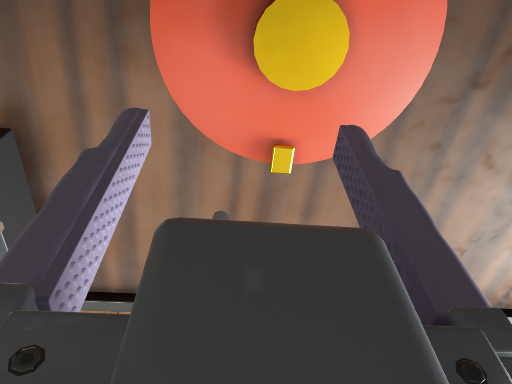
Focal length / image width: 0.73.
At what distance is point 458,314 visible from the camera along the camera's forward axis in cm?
8.1

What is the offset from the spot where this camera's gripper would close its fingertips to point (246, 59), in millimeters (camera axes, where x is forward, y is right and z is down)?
(69, -1, -57)

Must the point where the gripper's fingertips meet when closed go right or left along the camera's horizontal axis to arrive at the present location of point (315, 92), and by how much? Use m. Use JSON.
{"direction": "right", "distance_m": 0.044}

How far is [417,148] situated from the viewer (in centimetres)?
36.9

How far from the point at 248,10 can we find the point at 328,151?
0.111 metres

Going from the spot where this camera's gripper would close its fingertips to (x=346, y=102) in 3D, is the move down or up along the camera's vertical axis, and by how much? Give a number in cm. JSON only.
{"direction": "up", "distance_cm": 3.4}

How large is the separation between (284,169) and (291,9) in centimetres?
10.7

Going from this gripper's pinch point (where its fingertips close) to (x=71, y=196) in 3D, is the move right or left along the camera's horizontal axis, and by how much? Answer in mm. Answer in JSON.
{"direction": "left", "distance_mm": 45}

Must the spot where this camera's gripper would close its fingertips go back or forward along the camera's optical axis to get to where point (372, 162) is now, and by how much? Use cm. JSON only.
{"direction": "back", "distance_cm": 3.0}

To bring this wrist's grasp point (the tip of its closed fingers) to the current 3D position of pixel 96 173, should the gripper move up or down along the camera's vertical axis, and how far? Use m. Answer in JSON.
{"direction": "down", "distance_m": 0.020}

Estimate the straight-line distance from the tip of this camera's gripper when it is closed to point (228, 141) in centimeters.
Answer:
10.6

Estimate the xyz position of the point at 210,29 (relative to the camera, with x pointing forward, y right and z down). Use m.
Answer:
(0.225, -0.027, -0.096)

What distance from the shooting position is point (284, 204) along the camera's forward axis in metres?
0.402

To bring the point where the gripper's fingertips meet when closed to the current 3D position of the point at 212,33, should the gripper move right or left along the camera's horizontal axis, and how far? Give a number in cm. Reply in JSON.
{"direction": "left", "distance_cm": 2.1}

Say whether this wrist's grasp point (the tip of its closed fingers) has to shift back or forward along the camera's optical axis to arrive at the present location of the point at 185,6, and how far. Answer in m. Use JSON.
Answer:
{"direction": "forward", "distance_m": 0.053}

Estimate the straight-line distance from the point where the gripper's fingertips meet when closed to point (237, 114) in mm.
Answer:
93

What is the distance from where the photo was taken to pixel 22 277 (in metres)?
0.079

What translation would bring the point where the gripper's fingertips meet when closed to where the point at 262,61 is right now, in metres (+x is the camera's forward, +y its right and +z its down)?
(0.060, 0.009, -0.052)

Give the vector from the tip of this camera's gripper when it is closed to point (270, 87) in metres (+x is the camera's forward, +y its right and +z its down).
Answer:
(0.079, 0.014, -0.042)

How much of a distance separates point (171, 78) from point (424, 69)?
0.539ft
